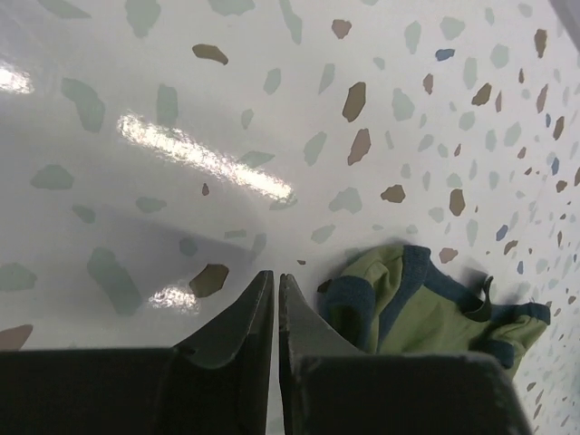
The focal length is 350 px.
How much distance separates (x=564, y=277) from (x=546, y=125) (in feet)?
0.599

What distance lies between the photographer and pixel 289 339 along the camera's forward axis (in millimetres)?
80

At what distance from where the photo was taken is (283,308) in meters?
0.102

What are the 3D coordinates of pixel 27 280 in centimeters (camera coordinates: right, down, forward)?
(-9.6, 2.1, 12.4)

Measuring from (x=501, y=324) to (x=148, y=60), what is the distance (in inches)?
13.03

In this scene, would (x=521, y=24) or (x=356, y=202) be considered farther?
(x=521, y=24)

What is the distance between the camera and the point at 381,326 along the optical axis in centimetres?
20.7

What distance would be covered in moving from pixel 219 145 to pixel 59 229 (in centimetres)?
6.7

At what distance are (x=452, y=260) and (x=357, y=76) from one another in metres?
0.152

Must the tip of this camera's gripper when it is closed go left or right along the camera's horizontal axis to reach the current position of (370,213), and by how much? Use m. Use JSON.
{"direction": "right", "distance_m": 0.050}

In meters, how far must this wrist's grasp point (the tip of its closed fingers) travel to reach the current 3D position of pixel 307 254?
0.041

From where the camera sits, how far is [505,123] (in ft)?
0.808

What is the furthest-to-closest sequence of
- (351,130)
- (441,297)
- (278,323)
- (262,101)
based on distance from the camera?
(441,297)
(351,130)
(262,101)
(278,323)

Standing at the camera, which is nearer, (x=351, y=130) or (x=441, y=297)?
(x=351, y=130)

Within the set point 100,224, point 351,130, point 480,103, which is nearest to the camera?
point 100,224

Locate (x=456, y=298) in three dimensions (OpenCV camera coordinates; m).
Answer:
(0.120, 0.058, 0.262)

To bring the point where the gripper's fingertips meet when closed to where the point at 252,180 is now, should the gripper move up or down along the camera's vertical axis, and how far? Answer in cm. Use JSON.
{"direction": "up", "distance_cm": 4.2}

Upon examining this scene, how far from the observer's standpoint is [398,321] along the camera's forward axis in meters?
0.237

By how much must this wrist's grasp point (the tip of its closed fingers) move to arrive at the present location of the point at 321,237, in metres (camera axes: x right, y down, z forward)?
(0.022, -0.015, 0.039)

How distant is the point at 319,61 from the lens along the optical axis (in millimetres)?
162

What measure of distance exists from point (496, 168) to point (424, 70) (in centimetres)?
10.4

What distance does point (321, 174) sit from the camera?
17.7 cm

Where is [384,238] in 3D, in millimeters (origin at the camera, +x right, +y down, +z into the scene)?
(53, 11, 212)

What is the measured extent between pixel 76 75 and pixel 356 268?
0.484 ft

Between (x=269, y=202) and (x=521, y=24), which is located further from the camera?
(x=521, y=24)

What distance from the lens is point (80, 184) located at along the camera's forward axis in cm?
12.6

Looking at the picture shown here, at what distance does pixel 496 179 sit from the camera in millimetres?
257
